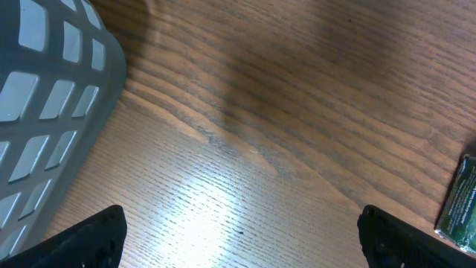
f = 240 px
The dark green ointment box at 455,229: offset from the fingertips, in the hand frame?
15.5 centimetres to the right / 6.5 centimetres down / 5.4 centimetres forward
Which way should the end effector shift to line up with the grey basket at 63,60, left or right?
Left
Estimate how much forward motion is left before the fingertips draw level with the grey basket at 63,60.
Approximately 5.3 centimetres
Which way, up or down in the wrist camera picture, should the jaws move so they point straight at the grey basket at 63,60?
Up
